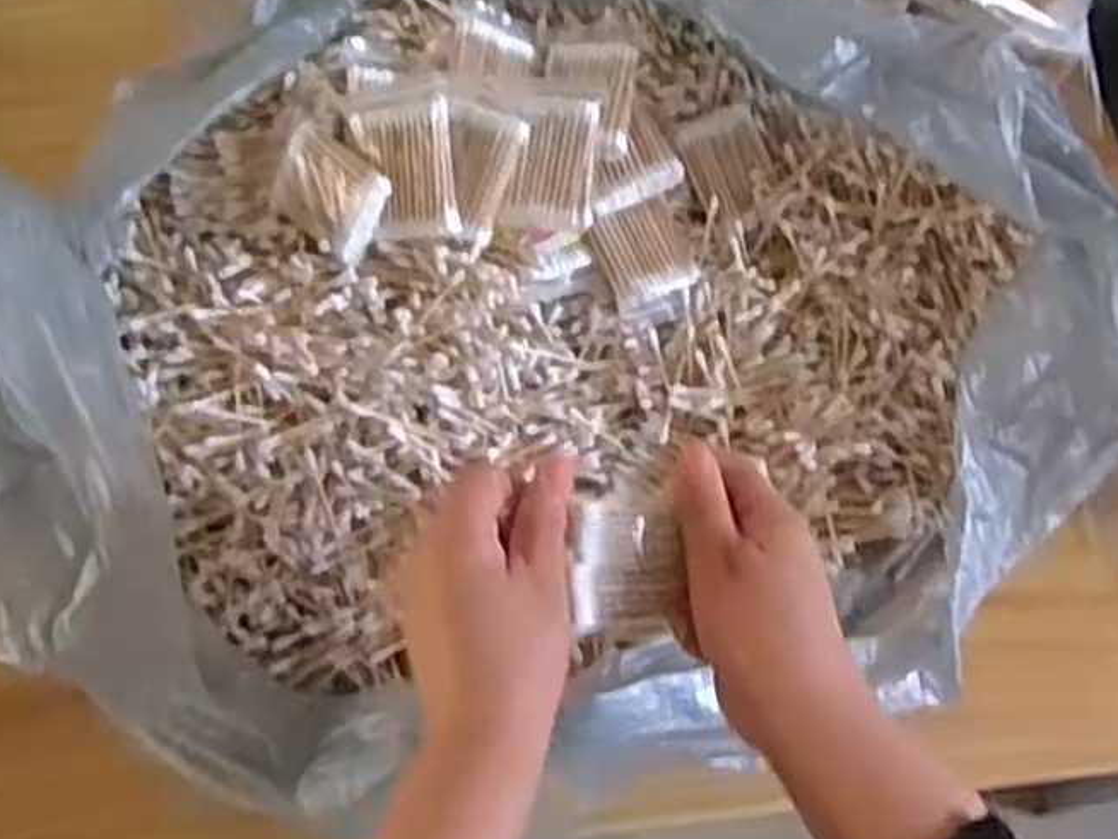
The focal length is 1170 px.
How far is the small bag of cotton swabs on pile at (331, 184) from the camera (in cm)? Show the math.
Edges: (279, 154), (377, 229)
True span: about 6.9 cm
Apparent span = sqrt((377 - 279)^2 + (229 - 154)^2) = 123 px
Depth = focal length * true span / apparent span = 1170 * 6.9 / 123 = 65.6 cm
